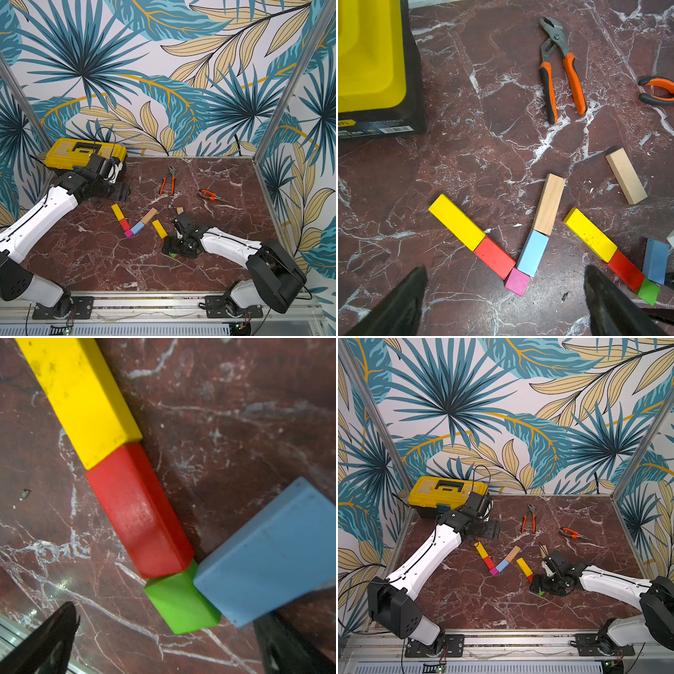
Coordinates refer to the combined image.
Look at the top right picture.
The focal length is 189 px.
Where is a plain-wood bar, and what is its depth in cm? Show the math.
Position in the image: (626, 176)
Edges: (617, 181), (635, 172)
Size in the image = √((635 - 617)² + (181 - 172)²) = 20 px
True size ≈ 3.5 cm
Distance = focal length · true size / size in the image = 189 · 3.5 / 20 = 33.1 cm
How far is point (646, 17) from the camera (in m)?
0.41
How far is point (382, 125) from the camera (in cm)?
25.2
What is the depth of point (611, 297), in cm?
7.2
